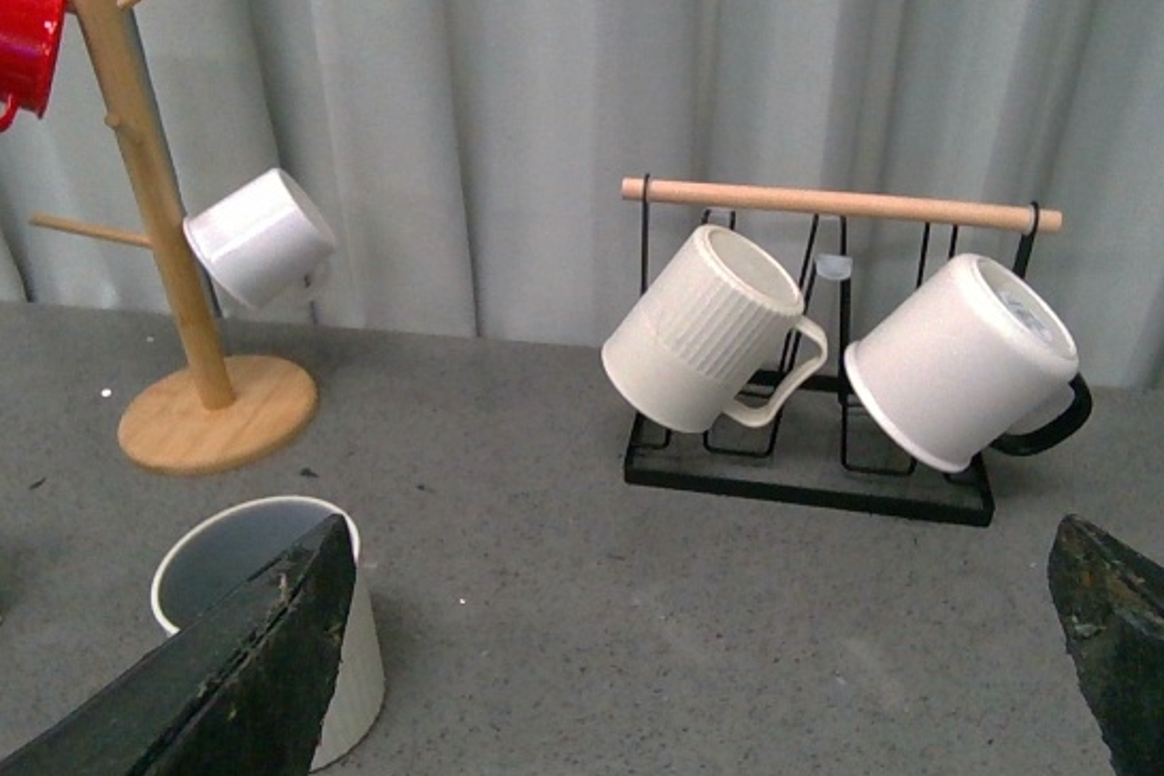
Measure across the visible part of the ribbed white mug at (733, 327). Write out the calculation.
True span ≈ 11.4 cm
Edges: (658, 422), (782, 267)
Apparent span = √((782 − 658)² + (422 − 267)²) = 198 px
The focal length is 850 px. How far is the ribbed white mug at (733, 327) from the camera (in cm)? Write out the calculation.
Depth = focal length × true span ÷ apparent span = 850 × 11.4 ÷ 198 = 48.9 cm
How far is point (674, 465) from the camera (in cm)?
55.2
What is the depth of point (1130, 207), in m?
0.590
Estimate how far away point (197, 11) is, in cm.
57.0
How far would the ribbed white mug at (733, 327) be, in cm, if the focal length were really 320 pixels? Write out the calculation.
Depth = focal length × true span ÷ apparent span = 320 × 11.4 ÷ 198 = 18.4 cm
